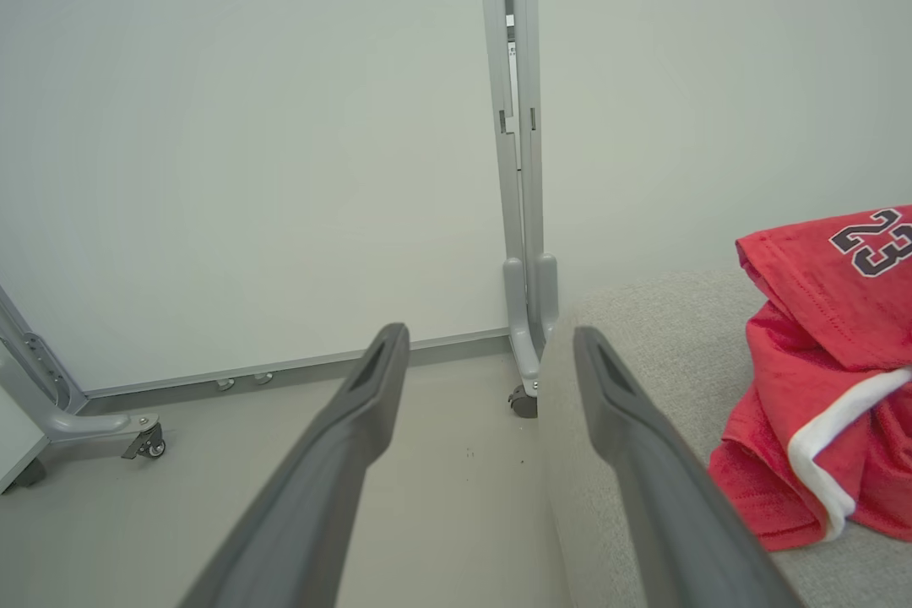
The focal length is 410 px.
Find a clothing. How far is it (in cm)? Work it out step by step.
Pixel: (871, 354)
Endpoints: (861, 212), (861, 524)
Apparent span = 524 - 212 = 312 px
True span: about 16.5 cm
Distance from the camera = focal length * true span / apparent span = 410 * 16.5 / 312 = 21.7 cm
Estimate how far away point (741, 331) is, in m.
0.332
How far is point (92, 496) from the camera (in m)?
0.722
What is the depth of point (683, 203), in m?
0.769
